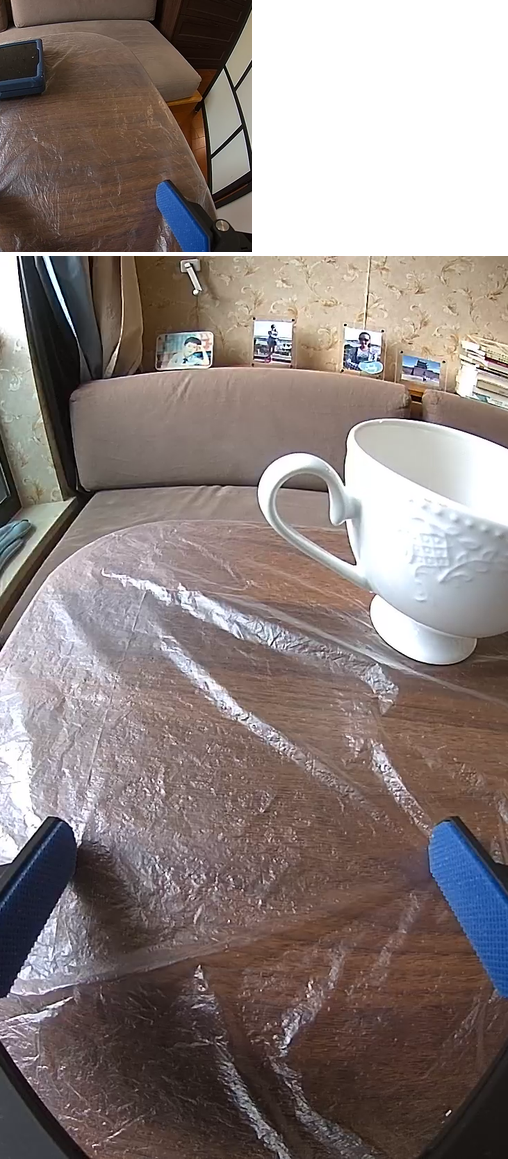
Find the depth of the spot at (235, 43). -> Around 94.8cm
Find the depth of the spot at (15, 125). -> Around 12.1cm
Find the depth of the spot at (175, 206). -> Around 9.1cm
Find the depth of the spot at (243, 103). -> Around 83.2cm
